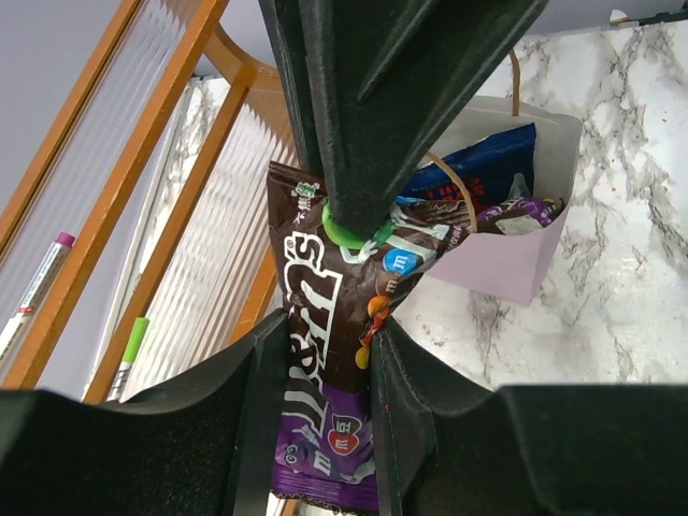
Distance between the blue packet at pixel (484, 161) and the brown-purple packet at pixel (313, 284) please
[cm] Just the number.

24.4

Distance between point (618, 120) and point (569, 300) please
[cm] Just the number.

21.4

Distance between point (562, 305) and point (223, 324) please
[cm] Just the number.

33.3

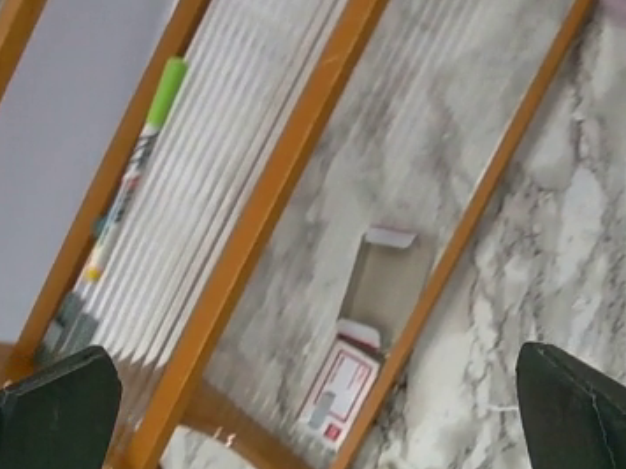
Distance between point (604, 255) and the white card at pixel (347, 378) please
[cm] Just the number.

18.3

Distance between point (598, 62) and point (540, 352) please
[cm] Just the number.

36.1

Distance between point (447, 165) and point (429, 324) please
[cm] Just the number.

11.1

